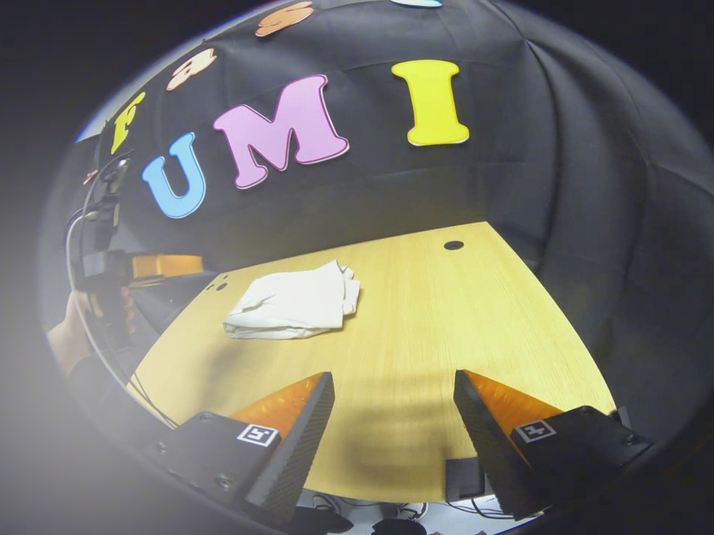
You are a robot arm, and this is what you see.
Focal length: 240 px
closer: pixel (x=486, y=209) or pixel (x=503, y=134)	pixel (x=503, y=134)
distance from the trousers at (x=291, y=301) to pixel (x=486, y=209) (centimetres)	64.7
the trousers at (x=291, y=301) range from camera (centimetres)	52.0
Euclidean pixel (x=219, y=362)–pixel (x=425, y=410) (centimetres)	45.0
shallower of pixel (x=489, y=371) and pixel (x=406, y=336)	pixel (x=489, y=371)
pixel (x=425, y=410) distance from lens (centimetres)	24.4
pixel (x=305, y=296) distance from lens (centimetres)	52.5
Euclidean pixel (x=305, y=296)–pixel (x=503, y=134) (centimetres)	70.2
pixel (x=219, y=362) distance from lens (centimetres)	44.3
